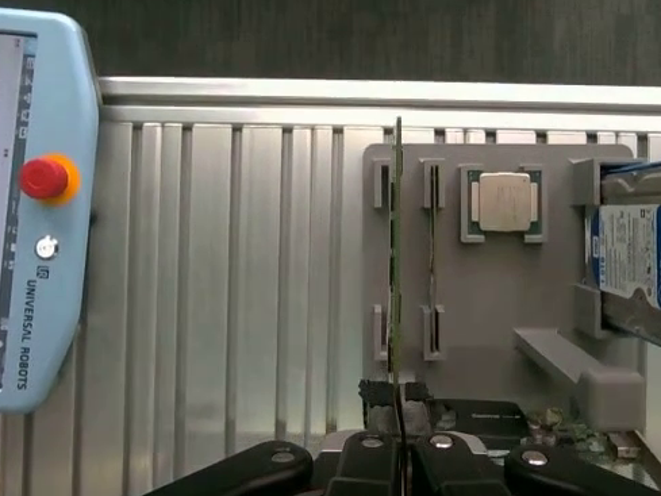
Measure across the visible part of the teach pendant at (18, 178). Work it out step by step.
True size ≈ 29.4 cm
Endpoints: (18, 10), (18, 411)
Size in the image = 411 − 10 = 401 px
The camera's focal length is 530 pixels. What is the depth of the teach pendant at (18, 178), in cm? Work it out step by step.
Distance = focal length × true size / size in the image = 530 × 29.4 / 401 = 38.9 cm
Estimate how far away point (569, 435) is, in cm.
34.5
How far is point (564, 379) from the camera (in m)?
0.304
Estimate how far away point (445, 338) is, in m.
0.403
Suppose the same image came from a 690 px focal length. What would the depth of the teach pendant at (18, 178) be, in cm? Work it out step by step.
Distance = focal length × true size / size in the image = 690 × 29.4 / 401 = 50.6 cm
